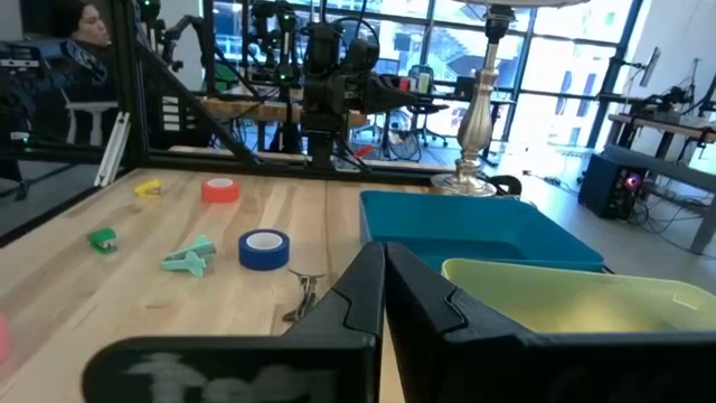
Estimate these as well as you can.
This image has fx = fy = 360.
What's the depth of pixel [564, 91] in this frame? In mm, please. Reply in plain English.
Pixel [564, 91] has a depth from the camera of 4346 mm.
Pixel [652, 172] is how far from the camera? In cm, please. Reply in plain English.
Pixel [652, 172] has a depth from the camera of 298.1 cm.
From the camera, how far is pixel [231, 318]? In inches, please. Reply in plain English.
Relative to the camera, pixel [231, 318] sits at a depth of 13.6 in.
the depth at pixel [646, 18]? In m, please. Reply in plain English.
From the lens, pixel [646, 18] is about 3.683 m away.
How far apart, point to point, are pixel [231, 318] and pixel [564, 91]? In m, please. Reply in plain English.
distance from pixel [231, 318] to pixel [564, 91] is roughly 4.982 m
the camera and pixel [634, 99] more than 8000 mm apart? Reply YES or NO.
NO
